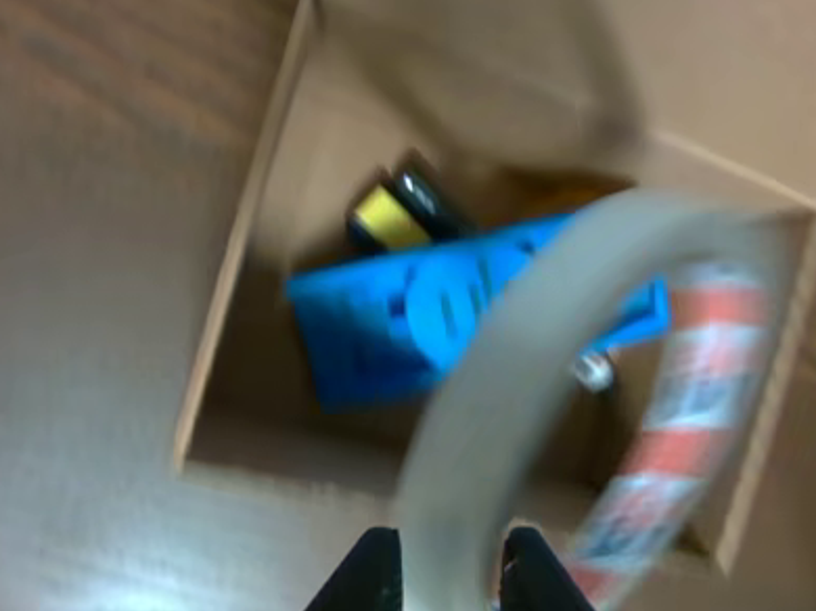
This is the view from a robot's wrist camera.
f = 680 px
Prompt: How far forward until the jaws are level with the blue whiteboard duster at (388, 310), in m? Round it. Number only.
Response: 0.16

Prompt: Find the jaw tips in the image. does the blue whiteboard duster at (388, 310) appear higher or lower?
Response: higher

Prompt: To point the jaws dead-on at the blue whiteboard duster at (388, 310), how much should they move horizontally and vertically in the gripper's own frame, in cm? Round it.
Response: left: 2 / down: 4

